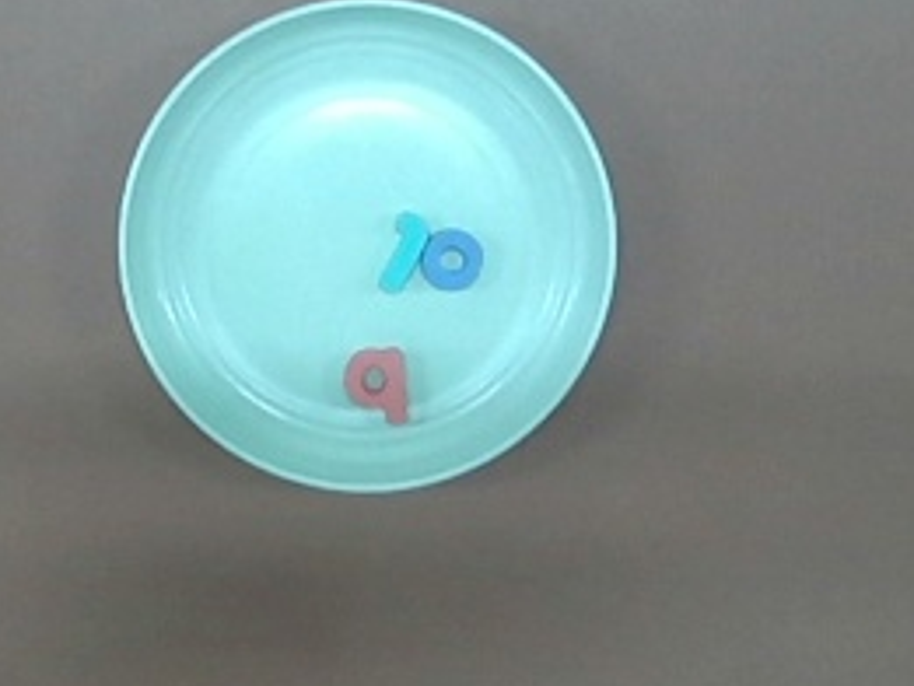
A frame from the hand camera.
**How wide is the green plate, so I know how far to open the claw? Give it in cm. Number only.**
19.7

